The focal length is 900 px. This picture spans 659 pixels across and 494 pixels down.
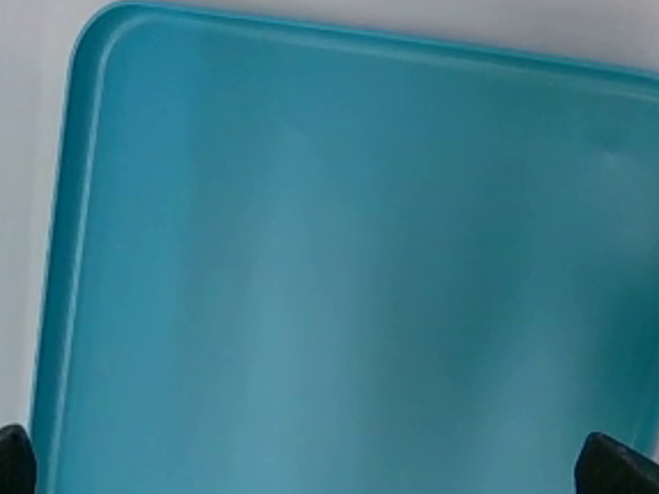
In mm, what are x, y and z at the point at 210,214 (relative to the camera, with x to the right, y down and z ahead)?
(-35, -9, 268)

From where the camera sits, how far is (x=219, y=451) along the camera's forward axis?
0.886 feet

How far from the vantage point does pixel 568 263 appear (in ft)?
0.735

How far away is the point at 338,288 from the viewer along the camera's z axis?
251 mm

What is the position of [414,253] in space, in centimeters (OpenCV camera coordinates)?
(2.3, 0.2, 24.1)

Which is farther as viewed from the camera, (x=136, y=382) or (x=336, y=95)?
(x=136, y=382)

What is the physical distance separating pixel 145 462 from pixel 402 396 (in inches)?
3.62

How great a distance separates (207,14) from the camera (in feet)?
0.862

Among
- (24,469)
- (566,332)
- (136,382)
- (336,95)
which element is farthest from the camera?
(136,382)

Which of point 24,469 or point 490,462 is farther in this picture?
point 490,462

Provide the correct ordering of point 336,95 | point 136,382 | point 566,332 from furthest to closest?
point 136,382
point 336,95
point 566,332

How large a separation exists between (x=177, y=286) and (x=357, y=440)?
0.238 feet

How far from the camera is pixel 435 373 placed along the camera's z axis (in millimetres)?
240

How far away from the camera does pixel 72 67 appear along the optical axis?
27.8cm

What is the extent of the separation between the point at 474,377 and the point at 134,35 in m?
0.144

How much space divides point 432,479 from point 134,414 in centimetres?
10.0

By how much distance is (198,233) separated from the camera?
0.886 feet

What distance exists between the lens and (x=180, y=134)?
27.1cm

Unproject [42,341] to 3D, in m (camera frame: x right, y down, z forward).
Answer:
(-0.094, 0.031, 0.292)

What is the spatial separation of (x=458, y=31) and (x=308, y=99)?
4.5cm

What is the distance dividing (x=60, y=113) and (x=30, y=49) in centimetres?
2.4

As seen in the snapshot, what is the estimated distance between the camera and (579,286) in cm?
22.3

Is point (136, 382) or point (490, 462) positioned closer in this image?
point (490, 462)
